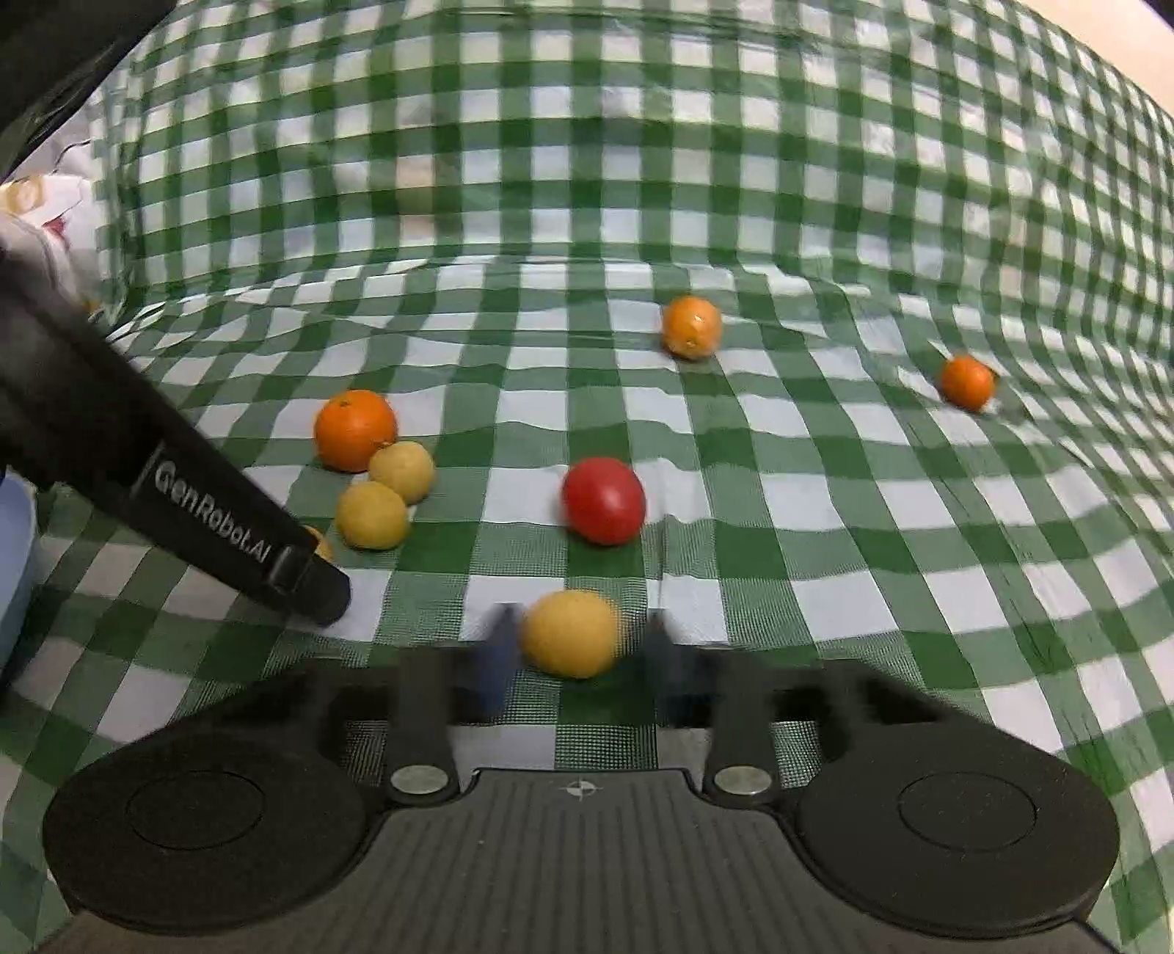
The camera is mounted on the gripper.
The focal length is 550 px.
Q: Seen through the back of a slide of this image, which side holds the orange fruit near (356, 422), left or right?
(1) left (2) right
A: 2
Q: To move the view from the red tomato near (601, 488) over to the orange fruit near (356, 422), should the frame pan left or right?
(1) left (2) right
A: 1
